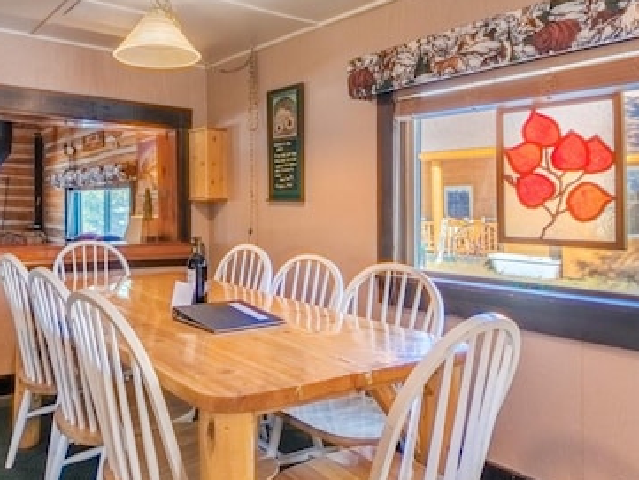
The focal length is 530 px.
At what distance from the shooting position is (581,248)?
2256 millimetres

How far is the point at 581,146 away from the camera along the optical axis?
7.34 feet

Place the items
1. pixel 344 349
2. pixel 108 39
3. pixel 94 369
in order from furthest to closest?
pixel 108 39 → pixel 344 349 → pixel 94 369

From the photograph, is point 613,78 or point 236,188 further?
point 236,188

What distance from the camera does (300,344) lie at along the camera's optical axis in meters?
1.65

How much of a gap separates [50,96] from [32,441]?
2084 mm

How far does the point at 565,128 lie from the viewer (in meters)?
2.27

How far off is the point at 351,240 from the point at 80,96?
2.01 metres

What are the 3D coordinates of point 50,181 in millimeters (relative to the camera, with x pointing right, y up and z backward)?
(-3673, 797, -6779)

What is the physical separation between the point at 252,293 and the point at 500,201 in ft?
3.80

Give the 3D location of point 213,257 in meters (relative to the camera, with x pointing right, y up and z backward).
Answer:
(-0.83, -0.14, -4.04)

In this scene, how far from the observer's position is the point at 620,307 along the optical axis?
207 centimetres

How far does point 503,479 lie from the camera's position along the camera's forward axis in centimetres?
240

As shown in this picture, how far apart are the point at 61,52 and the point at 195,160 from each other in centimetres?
115

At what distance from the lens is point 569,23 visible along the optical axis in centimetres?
202

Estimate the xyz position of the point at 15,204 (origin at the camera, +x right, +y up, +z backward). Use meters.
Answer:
(-4.16, 0.48, -6.72)

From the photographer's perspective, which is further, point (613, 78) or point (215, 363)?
point (613, 78)

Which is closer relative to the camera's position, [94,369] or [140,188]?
[94,369]

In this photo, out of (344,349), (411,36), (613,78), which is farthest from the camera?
(411,36)

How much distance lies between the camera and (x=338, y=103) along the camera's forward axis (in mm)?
3026

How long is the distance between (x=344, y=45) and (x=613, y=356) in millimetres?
1939

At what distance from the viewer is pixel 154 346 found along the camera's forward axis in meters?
1.55

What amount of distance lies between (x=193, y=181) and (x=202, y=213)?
0.30 metres
